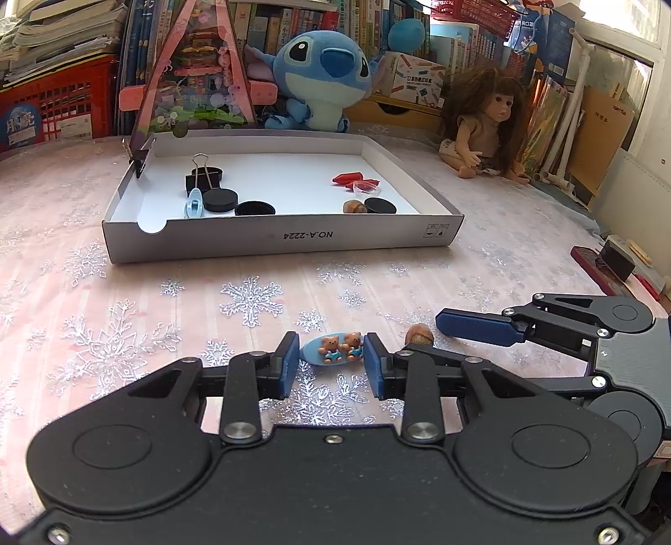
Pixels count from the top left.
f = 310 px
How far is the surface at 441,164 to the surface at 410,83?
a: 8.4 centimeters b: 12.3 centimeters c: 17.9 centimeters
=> c: 17.9 centimeters
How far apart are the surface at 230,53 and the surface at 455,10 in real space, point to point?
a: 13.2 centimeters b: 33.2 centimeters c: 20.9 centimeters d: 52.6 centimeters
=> d: 52.6 centimeters
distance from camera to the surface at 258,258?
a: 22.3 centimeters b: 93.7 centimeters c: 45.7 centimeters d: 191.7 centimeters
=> a: 22.3 centimeters
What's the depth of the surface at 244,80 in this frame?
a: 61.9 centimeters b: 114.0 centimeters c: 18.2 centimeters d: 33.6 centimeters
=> d: 33.6 centimeters
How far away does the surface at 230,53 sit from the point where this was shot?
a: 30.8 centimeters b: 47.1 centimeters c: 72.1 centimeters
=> a: 30.8 centimeters
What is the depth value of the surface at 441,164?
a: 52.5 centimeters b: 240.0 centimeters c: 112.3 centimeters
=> a: 52.5 centimeters
